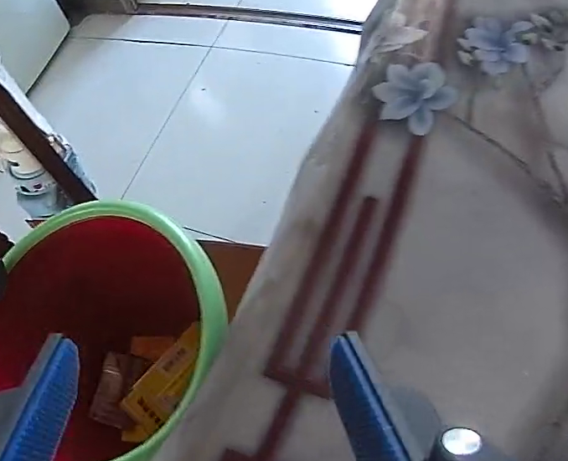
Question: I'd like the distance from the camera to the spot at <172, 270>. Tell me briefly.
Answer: 47.5 cm, roughly.

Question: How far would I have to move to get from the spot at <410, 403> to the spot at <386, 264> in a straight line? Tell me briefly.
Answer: Roughly 20.3 cm in a straight line.

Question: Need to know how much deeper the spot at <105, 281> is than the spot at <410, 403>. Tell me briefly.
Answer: Roughly 42.1 cm farther from the camera.

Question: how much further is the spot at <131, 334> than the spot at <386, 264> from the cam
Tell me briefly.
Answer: The spot at <131, 334> is 29.3 cm farther back.

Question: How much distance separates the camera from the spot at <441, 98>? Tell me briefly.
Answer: It's roughly 34.4 cm from the lens.

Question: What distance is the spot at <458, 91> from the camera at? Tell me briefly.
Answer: 34.6 cm or so.

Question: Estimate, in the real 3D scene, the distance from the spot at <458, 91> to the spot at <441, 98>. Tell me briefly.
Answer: Just about 1.6 cm.

